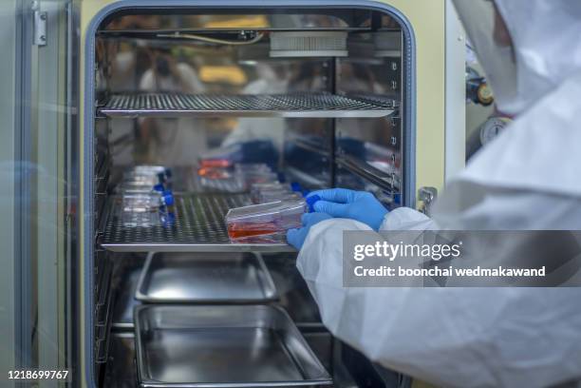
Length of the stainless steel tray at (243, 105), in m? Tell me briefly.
Maybe 0.49 m.
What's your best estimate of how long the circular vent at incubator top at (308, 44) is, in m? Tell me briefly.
close to 0.13 m
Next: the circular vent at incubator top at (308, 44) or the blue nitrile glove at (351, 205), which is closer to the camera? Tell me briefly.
It looks like the blue nitrile glove is nearer.
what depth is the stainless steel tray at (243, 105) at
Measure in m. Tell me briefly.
2.01 m or so.
